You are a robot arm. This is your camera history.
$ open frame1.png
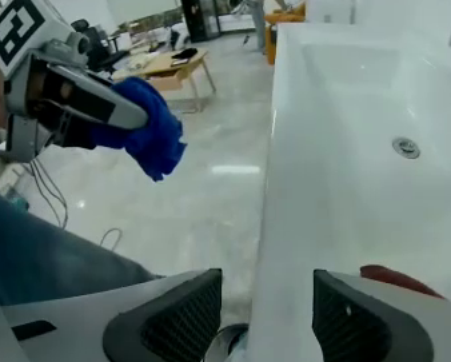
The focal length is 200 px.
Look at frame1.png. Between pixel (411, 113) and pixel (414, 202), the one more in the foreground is pixel (414, 202).
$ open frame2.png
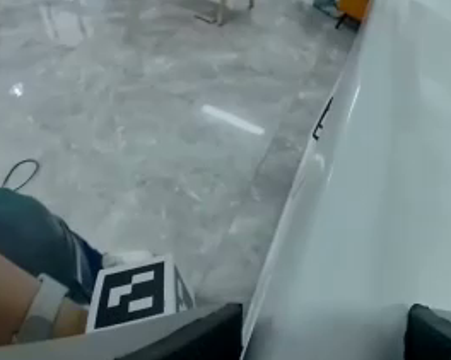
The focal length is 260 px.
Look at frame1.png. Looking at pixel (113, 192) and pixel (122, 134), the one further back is pixel (113, 192).
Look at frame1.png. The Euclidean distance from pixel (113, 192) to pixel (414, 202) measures 160.1 cm.
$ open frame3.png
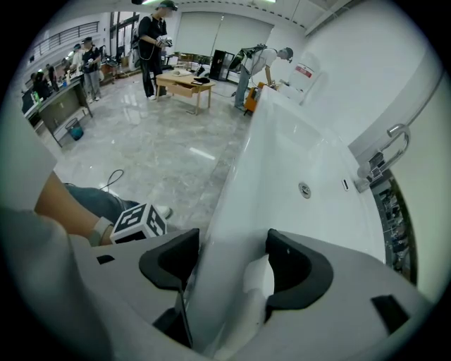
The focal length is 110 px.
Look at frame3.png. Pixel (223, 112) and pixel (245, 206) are 195.5 cm apart.
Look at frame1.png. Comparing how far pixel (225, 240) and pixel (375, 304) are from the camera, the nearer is pixel (375, 304).
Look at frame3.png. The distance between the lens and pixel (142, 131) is 104.1 cm.
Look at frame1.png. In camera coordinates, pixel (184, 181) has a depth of 129.1 cm.
